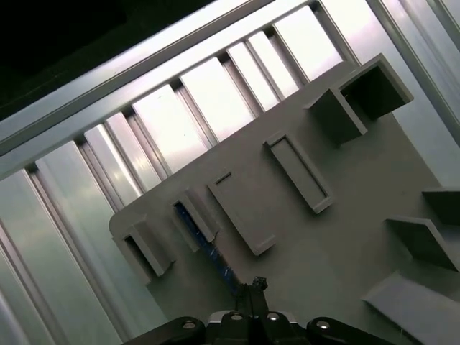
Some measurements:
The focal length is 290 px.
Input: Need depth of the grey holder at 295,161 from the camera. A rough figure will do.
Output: roughly 19cm
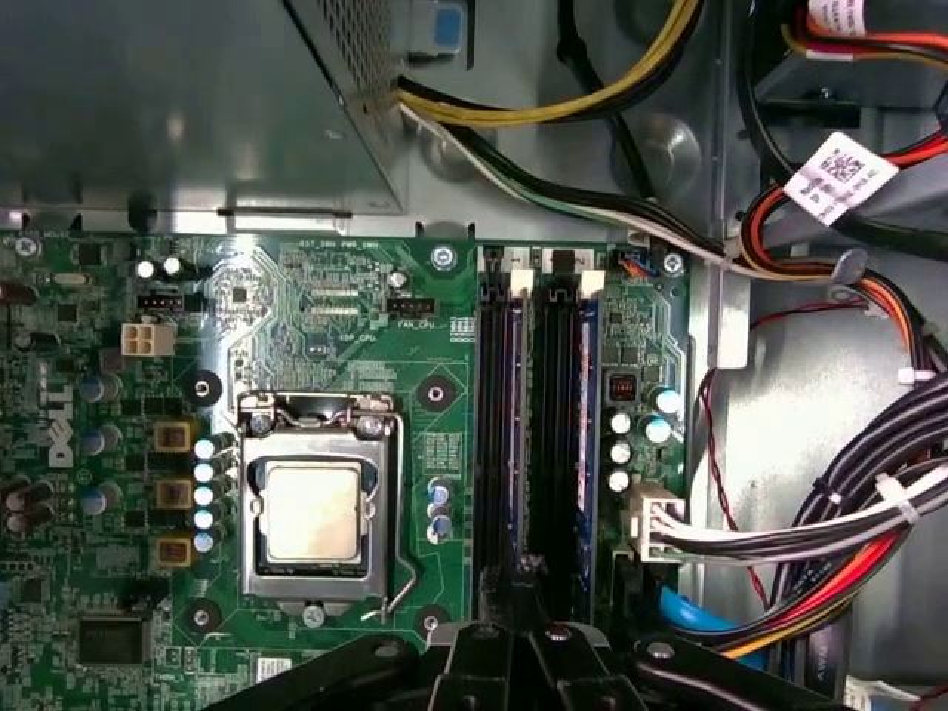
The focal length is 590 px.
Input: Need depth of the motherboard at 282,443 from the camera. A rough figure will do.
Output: roughly 18cm
